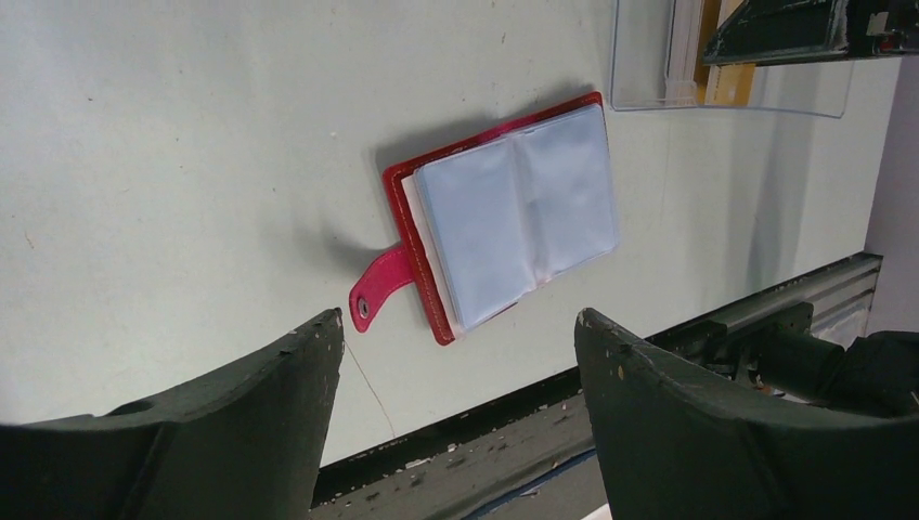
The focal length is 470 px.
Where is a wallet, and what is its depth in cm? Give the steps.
Pixel: (502, 205)
Opposite edges: (453, 144), (513, 304)
Apparent size = sqrt((513 - 453)^2 + (304 - 144)^2) = 171 px
Real size ≈ 9.9 cm
Distance from the camera = focal length * real size / apparent size = 470 * 9.9 / 171 = 27.2 cm
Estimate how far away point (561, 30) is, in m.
0.274
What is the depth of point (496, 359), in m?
0.301
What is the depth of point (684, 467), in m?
0.076
